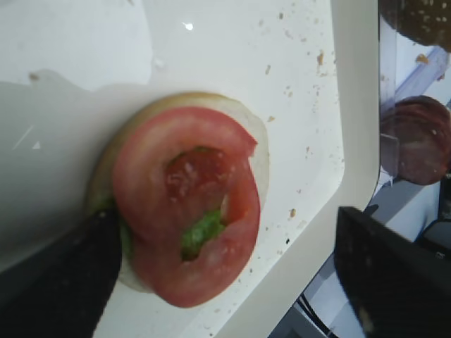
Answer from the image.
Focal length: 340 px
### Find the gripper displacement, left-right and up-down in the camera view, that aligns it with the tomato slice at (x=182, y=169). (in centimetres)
Just 1.7 centimetres left and 1.8 centimetres up.

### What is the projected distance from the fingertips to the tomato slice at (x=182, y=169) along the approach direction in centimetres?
That'd be 1.4 centimetres.

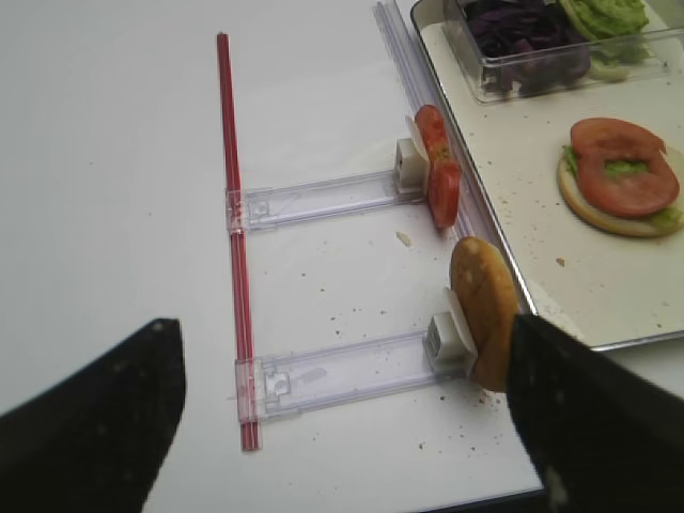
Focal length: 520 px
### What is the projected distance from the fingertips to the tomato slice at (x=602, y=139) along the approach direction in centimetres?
That'd be 28.4 centimetres.

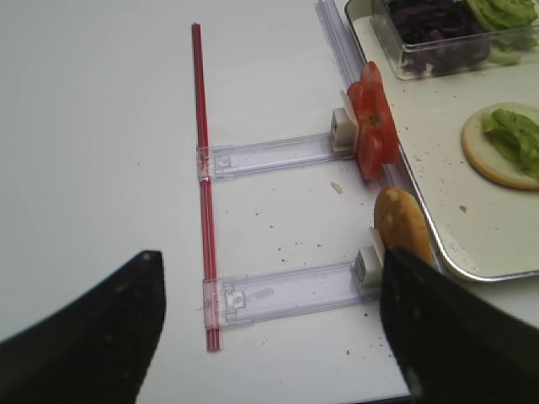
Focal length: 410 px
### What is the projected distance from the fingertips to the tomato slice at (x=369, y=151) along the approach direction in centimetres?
That'd be 23.4 centimetres.

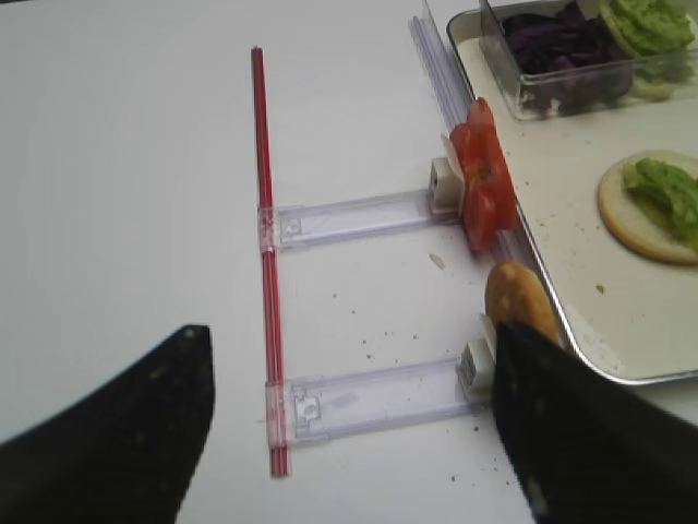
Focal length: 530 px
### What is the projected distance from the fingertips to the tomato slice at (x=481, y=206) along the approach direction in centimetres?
That'd be 22.9 centimetres.

